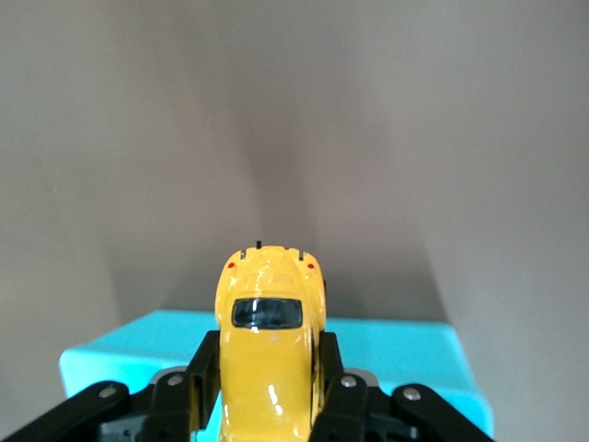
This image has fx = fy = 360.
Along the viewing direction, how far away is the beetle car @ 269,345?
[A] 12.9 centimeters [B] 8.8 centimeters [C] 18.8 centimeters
A
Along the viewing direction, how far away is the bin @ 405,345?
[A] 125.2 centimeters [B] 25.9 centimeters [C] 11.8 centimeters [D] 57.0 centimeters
B
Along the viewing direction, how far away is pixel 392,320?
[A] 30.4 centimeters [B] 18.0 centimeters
A
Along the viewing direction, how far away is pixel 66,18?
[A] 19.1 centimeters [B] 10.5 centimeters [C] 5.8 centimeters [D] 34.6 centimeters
D
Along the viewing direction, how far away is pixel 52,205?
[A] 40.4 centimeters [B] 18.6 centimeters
A
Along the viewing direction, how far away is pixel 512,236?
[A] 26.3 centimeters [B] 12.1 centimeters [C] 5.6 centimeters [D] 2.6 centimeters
A
